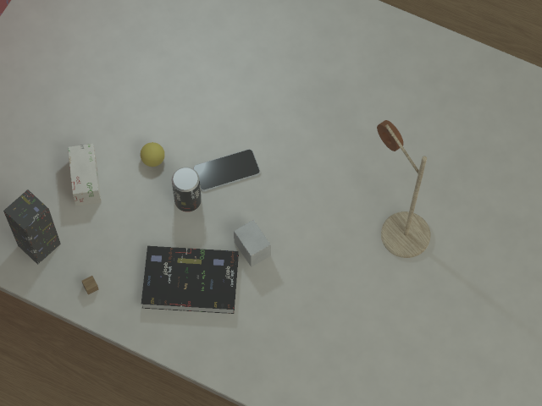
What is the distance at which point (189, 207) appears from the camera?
10.702 feet

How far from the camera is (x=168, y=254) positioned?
321.0cm

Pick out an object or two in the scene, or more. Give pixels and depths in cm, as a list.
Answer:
- ball [152, 154]: 329.0 cm
- box [84, 174]: 325.2 cm

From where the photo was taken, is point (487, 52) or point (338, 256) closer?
point (338, 256)

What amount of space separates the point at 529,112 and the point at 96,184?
110.7 centimetres

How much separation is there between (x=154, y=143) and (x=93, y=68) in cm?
30.3

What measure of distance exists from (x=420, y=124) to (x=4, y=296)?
4.749 feet

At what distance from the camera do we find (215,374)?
3115 millimetres

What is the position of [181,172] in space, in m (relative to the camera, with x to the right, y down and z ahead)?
(-0.213, -0.074, 3.198)

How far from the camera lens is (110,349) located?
4005 mm

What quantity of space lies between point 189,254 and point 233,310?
6.86 inches

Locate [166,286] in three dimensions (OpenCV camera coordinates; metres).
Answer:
(-0.247, 0.197, 3.175)

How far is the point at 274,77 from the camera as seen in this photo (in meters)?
3.451

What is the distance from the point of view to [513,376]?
3117mm

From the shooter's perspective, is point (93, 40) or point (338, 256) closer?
point (338, 256)

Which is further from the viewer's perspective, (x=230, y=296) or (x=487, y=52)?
(x=487, y=52)

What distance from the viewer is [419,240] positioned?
10.648 feet

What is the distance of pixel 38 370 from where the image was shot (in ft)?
13.048
